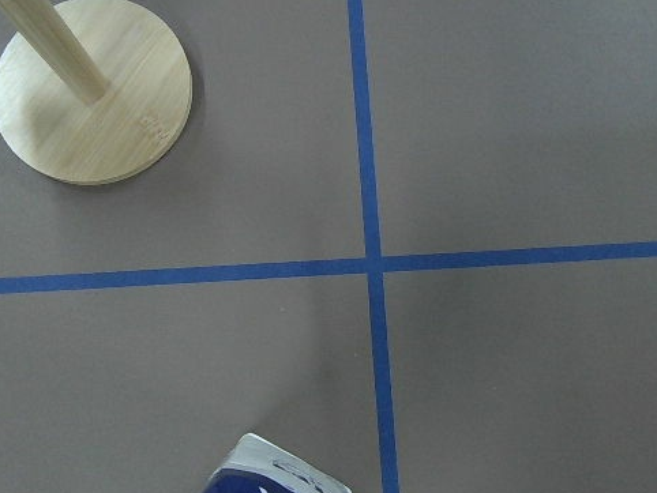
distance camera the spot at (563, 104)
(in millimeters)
422 mm
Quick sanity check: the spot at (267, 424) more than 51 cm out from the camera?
no
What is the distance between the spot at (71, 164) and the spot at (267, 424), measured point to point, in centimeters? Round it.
20 cm
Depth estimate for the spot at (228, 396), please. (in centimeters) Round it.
39 cm
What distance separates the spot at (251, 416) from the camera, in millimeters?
385 mm
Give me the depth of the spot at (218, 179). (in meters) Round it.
0.41 m
